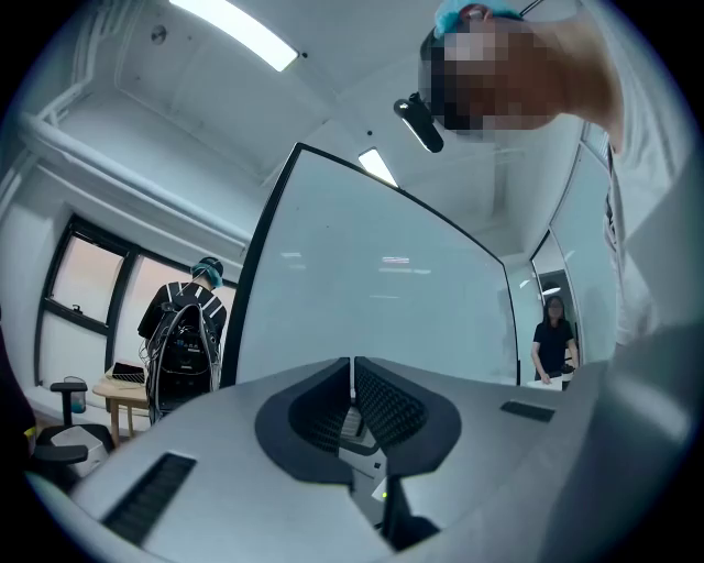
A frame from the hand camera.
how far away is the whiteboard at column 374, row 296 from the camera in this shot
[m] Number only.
0.313
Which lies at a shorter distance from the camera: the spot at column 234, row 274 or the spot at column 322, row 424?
spot at column 322, row 424
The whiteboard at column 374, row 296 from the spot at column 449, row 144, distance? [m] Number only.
2.387
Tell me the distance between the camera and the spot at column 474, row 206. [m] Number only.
2.335
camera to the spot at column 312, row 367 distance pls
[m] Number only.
0.092
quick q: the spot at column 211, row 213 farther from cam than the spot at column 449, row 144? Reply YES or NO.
NO
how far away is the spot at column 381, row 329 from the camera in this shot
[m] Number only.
0.299
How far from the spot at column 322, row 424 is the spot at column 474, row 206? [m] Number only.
3.383
